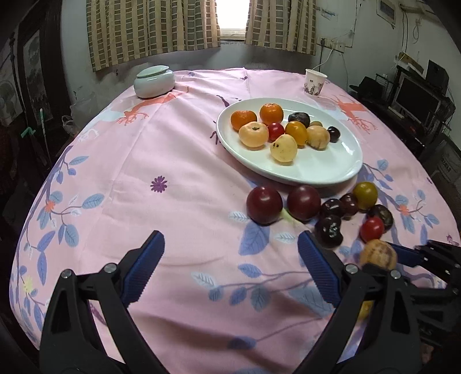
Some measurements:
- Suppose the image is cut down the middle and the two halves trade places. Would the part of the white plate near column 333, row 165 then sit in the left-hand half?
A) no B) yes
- B
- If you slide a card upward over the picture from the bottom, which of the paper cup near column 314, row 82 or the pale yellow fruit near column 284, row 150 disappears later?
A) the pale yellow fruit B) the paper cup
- B
